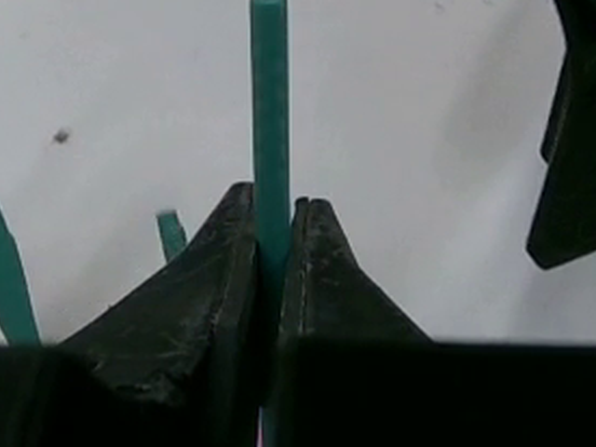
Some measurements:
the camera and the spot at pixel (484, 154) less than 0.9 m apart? Yes.
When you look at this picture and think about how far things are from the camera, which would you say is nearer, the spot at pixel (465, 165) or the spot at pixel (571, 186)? The spot at pixel (571, 186).
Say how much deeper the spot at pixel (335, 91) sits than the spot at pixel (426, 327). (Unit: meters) 0.096 m.
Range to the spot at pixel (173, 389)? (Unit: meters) 0.069 m.
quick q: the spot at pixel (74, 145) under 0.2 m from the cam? No.
